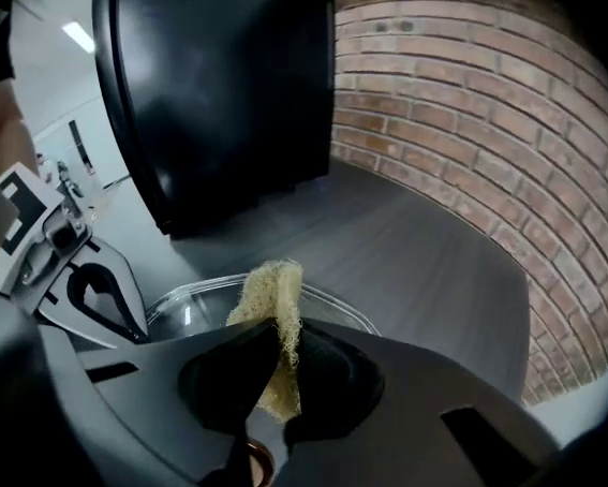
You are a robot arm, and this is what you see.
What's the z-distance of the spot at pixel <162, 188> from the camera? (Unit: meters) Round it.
The depth is 0.18 m.
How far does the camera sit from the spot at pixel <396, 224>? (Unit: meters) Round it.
About 0.29 m.
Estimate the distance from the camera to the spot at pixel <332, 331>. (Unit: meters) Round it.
Around 0.08 m.
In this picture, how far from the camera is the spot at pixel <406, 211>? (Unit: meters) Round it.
Around 0.33 m.
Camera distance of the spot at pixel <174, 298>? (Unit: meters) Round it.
I'd estimate 0.16 m.
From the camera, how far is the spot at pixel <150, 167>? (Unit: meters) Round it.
It's about 0.15 m away.
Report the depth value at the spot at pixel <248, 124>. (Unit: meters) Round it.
0.21 m.
